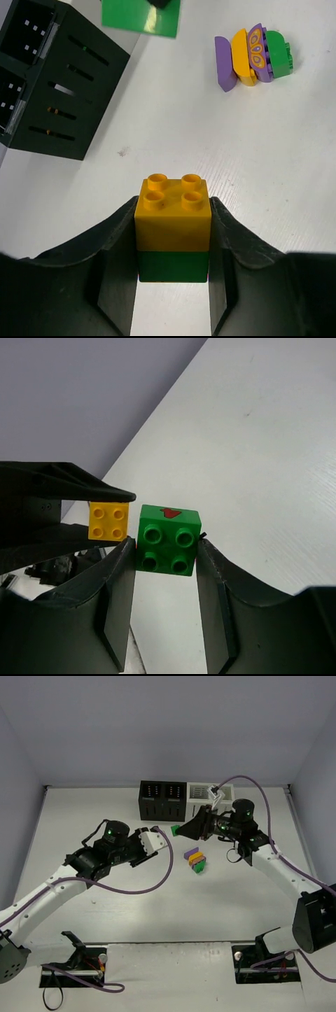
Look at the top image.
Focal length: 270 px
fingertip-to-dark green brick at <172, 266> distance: 0.038m
